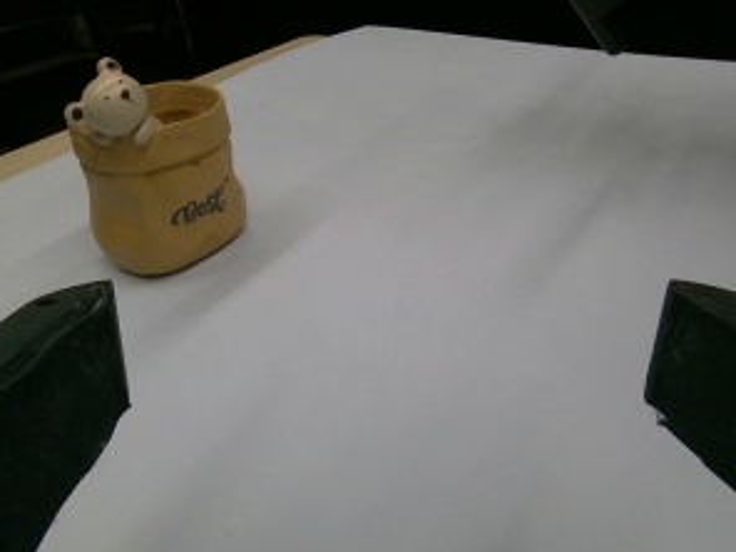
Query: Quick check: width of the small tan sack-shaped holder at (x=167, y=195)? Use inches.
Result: 2.8 in.
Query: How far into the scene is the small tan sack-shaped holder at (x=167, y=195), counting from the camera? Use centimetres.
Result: 26.3 cm.
